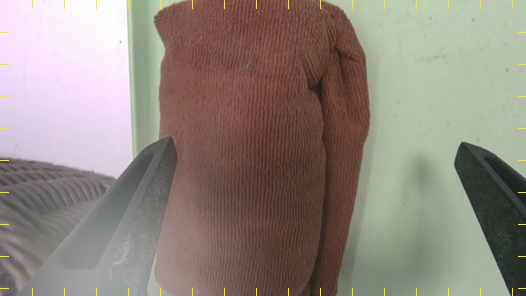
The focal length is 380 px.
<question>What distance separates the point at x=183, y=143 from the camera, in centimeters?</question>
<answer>13.3 cm, roughly.</answer>
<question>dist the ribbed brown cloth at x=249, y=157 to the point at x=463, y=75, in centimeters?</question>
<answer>roughly 9.2 cm</answer>
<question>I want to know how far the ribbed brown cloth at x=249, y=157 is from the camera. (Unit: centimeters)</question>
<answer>Roughly 12.9 cm from the viewpoint.</answer>
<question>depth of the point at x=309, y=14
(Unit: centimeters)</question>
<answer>12.6 cm or so.</answer>
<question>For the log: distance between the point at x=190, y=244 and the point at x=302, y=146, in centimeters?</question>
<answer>Estimated: 5.5 cm.</answer>
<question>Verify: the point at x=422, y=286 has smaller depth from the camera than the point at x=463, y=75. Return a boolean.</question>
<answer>false</answer>
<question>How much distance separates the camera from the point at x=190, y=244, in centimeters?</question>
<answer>14.1 cm from the camera.</answer>
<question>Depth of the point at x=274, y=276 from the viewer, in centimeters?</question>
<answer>The depth is 14.4 cm.</answer>
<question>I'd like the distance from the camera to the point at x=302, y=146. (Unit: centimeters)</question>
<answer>Roughly 13.5 cm from the viewpoint.</answer>
